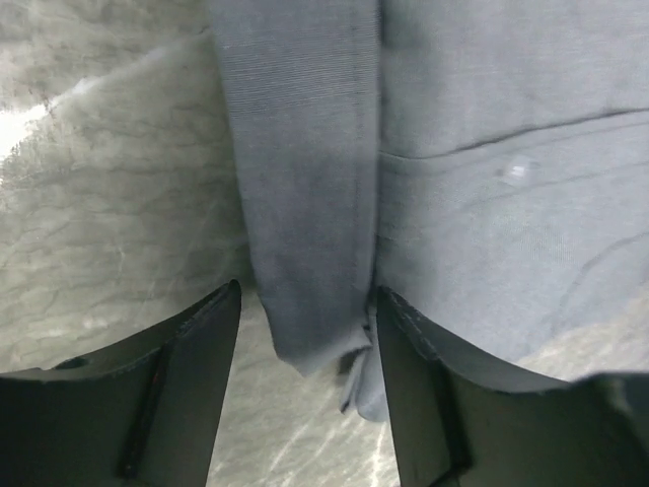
real distance the spot at x=363, y=347 to the spot at x=315, y=203: 8 cm.
farther of the spot at x=70, y=300 and the spot at x=94, y=62: The spot at x=70, y=300.
the spot at x=290, y=132 distance from the spot at x=646, y=351: 51 cm.
farther from camera (the spot at x=315, y=203 vs the spot at x=363, y=347): The spot at x=363, y=347.
